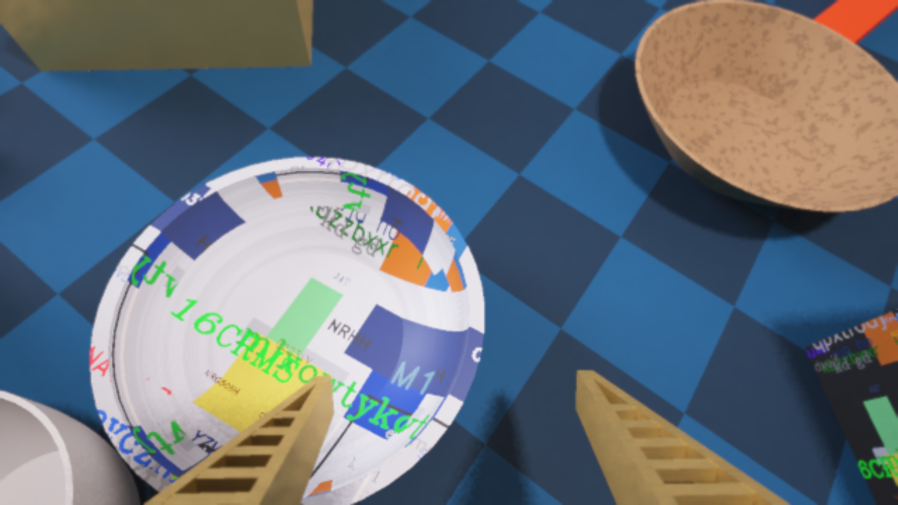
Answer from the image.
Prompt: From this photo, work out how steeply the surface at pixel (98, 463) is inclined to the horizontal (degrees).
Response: 86 deg

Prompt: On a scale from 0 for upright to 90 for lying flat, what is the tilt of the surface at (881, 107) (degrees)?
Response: 37 deg

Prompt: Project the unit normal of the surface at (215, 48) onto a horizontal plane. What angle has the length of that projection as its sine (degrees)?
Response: 90 deg

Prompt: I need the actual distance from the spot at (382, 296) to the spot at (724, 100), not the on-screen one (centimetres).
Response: 19.6 cm

